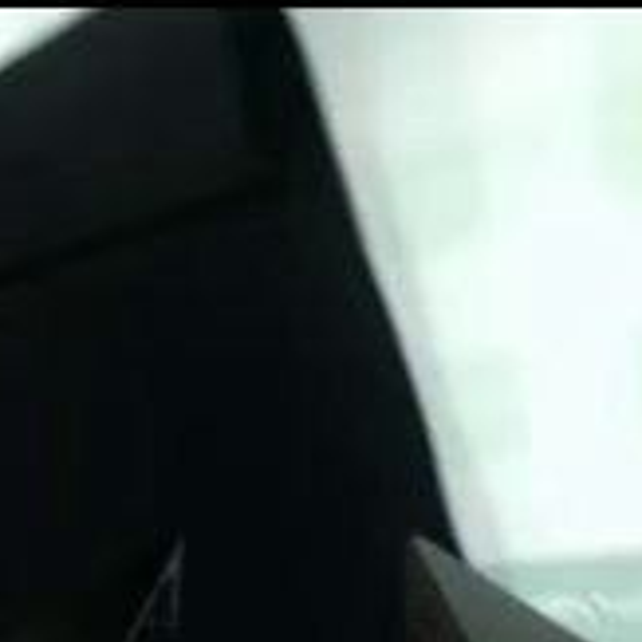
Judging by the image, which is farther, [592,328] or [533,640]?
[592,328]

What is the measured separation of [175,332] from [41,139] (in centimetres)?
9.9

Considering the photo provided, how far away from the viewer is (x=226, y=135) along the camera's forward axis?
1.107 ft

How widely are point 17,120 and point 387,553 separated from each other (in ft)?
0.776

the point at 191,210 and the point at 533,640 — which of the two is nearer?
the point at 533,640

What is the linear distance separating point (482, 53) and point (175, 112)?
114mm

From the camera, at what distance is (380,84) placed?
1.099 ft

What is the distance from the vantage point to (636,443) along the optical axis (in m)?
0.307

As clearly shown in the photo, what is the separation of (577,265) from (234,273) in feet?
0.412

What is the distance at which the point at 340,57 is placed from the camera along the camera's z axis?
33.9cm

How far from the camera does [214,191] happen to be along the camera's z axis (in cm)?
34.4

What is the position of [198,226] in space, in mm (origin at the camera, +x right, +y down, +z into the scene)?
(-47, -36, 351)

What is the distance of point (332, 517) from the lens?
356 mm

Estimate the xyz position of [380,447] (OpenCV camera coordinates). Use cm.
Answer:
(2.3, 4.8, 34.2)

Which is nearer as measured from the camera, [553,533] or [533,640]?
[533,640]

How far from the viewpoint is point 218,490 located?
1.239 ft

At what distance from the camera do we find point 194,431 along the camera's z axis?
37.6 cm

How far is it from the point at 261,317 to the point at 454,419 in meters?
0.083

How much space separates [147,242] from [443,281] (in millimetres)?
119

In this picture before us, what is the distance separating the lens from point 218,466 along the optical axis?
375mm

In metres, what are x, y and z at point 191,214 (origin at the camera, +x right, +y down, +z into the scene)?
(-0.050, -0.041, 0.351)
